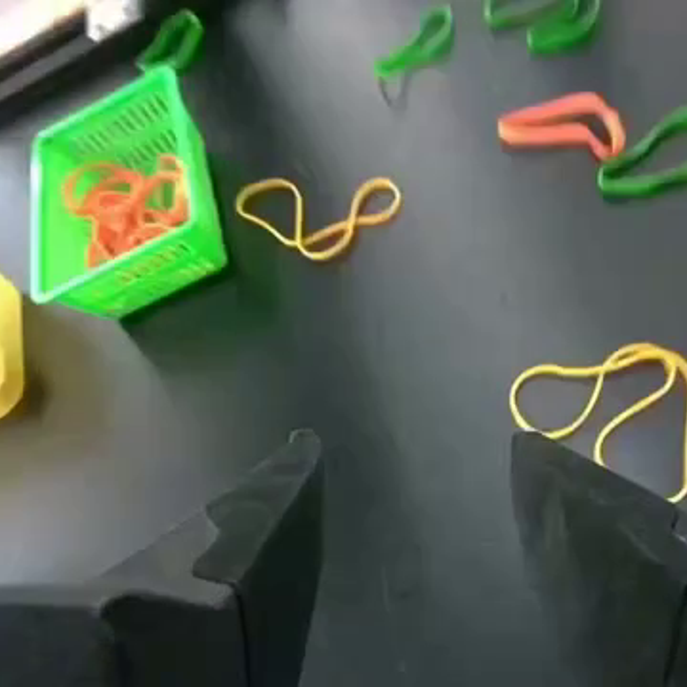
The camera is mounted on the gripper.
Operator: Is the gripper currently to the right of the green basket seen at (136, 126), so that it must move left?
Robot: yes
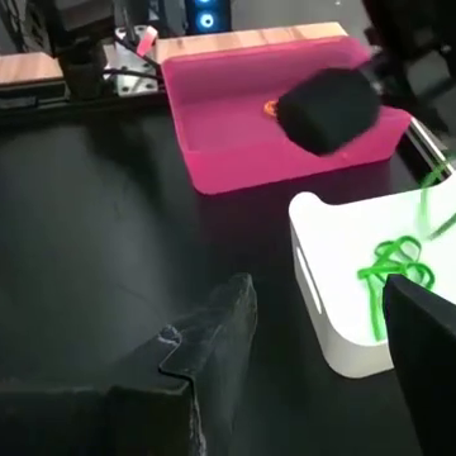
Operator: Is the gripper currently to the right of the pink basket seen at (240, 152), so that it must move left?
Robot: yes
